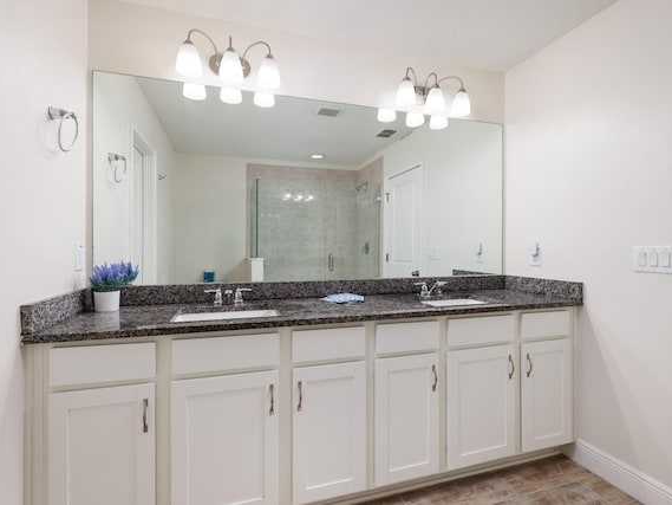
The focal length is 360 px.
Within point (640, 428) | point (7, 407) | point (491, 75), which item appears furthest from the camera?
point (491, 75)

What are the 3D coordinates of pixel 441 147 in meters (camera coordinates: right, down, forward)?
(0.70, -0.70, 2.36)

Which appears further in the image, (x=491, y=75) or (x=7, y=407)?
(x=491, y=75)

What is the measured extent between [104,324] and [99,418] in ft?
1.08

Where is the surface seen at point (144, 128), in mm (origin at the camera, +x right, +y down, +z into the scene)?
(-1004, -651, 1867)

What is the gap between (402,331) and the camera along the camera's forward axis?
1.63 metres

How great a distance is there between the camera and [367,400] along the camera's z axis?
5.20 feet

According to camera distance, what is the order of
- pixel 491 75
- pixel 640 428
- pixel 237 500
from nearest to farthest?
pixel 237 500 → pixel 640 428 → pixel 491 75

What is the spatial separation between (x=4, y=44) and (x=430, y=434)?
7.14ft

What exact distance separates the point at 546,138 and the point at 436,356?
58.1 inches

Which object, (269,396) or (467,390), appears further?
(467,390)

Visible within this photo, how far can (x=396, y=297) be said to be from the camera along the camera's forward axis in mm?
2125

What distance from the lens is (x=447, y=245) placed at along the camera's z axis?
2.41 meters

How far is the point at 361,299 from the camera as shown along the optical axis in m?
1.92

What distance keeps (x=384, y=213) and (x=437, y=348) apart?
0.93 m

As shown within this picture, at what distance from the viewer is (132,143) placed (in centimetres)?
184

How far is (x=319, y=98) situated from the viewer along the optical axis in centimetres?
207

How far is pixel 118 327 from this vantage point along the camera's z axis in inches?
51.8

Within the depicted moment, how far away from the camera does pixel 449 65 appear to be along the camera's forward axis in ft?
7.62

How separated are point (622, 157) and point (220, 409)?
7.04 ft

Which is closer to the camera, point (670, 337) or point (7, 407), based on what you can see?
point (7, 407)

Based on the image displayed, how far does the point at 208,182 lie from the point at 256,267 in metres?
0.54

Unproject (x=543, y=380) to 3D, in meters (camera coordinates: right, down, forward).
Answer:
(1.12, 0.69, 1.91)
